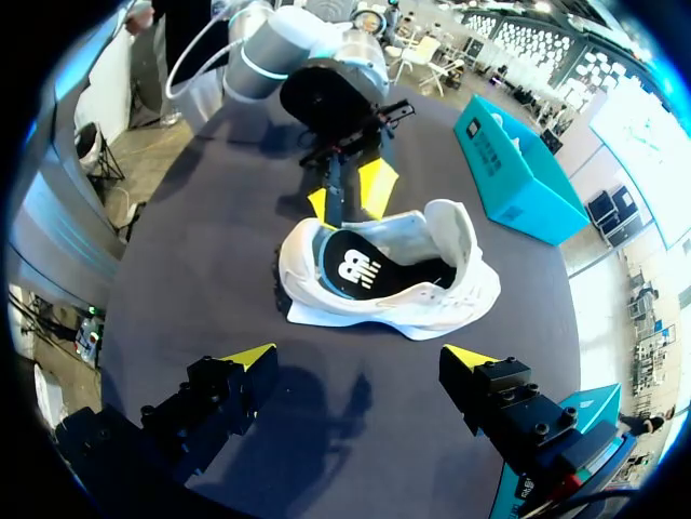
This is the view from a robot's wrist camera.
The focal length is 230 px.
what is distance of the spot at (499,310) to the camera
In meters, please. 0.326 m
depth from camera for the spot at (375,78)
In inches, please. 8.2 in
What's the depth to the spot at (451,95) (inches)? 114.8 in
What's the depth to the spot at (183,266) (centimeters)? 23.5 cm
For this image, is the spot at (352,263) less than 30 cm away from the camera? Yes
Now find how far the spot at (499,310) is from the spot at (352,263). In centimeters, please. 28.0 cm
